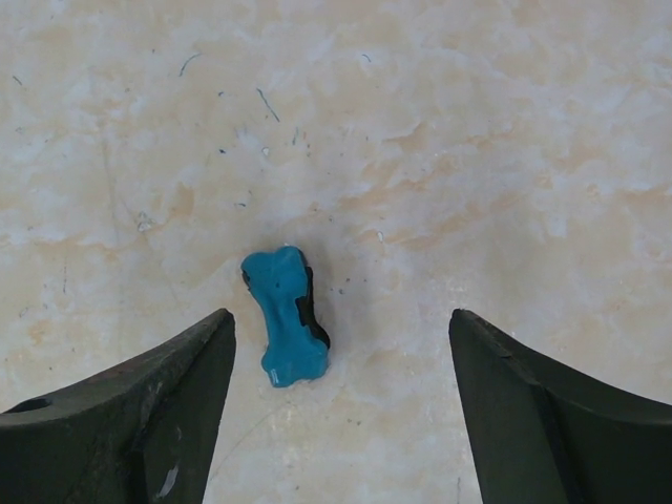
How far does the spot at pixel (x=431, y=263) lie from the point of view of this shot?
10.4 inches

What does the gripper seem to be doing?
Reaching to pick up a small blue object.

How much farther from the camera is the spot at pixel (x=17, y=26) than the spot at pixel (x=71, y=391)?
7.8 inches

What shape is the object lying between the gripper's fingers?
It is shaped like a bone, with a narrow middle and wider, lobed ends.

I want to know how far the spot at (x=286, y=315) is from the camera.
9.6 inches

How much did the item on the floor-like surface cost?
Can't tell from the photo.

